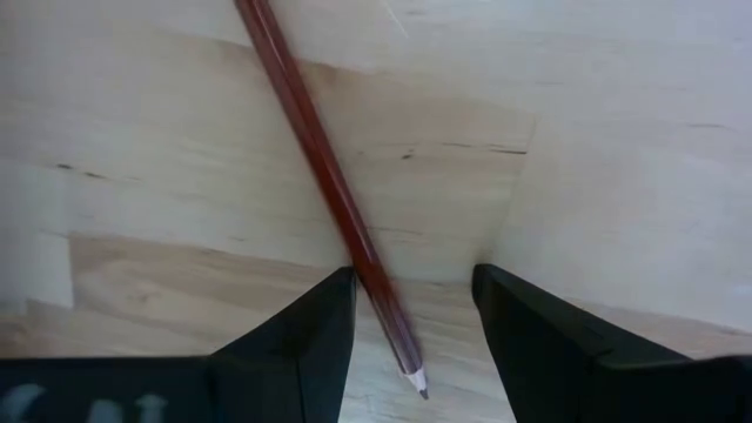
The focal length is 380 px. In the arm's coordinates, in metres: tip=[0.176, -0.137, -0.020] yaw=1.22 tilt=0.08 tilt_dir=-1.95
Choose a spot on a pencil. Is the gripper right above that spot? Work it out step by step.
Pencil: at (317, 165)
Where the gripper would land: (414, 281)
Error right in the picture ≈ -0.023 m
Error up in the picture ≈ 0.035 m
Picture right, in the arm's axes = (cos(yaw), sin(yaw)) = (cos(1.22), sin(1.22)) = (0.344, 0.939)
Picture up, in the arm's axes = (-sin(yaw), cos(yaw)) = (-0.939, 0.344)
Move = error right · picture right + error up · picture up = -0.023 · (0.344, 0.939) + 0.035 · (-0.939, 0.344) = (-0.041, -0.010) m
Goal = tip + move = (0.176, -0.137) + (-0.041, -0.010) = (0.135, -0.147) m
Length of the move = √((-0.041)² + (-0.010)²) = 0.042 m
Lined up (within 0.02 m)? 0.042 ≥ 0.02, so no
